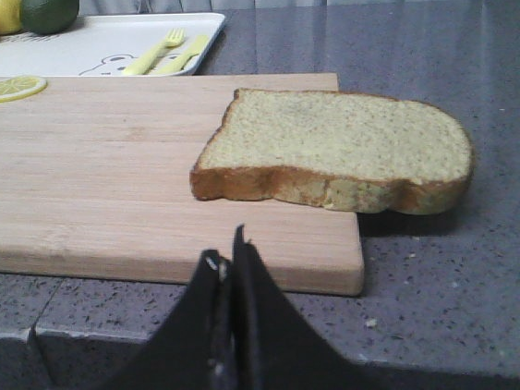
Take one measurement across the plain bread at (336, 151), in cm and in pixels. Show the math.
Actual span ≈ 13.8 cm
Edge pixels: (209, 141), (472, 162)
Apparent span = √((472 − 209)² + (162 − 141)²) = 264 px
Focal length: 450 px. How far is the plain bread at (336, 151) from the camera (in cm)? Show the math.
Depth = focal length × actual span ÷ apparent span = 450 × 13.8 ÷ 264 = 23.5 cm
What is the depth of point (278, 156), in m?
0.241
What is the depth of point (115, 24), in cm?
68.0
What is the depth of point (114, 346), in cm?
19.1
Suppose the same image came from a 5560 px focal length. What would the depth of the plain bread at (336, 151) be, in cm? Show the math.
Depth = focal length × actual span ÷ apparent span = 5560 × 13.8 ÷ 264 = 290.6 cm
